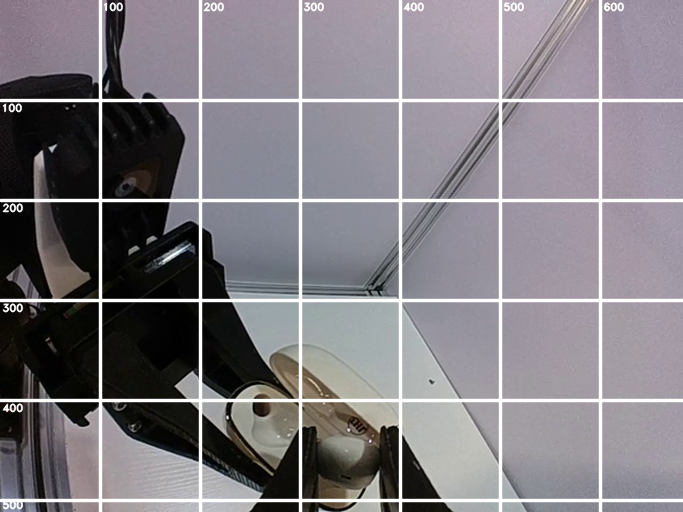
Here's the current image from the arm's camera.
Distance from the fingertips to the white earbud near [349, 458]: 0.013 meters.
